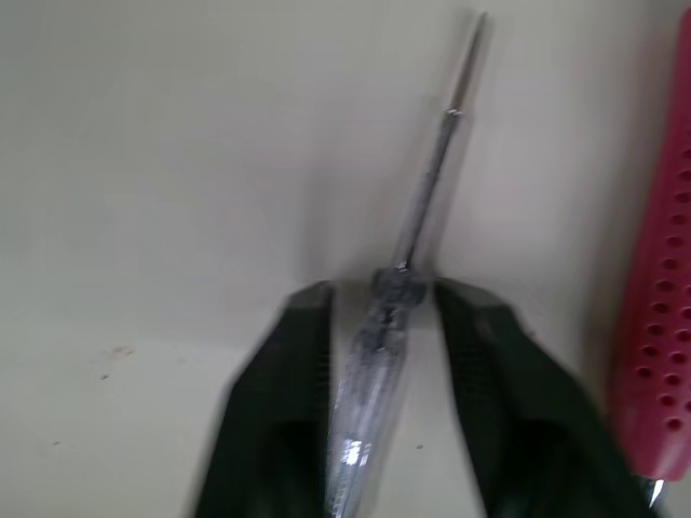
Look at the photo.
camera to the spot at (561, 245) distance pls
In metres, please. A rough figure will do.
0.09 m
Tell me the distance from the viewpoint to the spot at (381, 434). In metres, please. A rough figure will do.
0.10 m
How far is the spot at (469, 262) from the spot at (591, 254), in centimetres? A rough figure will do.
3 cm
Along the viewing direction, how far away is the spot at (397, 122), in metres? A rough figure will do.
0.10 m
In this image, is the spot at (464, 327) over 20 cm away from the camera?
no
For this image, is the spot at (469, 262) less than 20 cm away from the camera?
yes
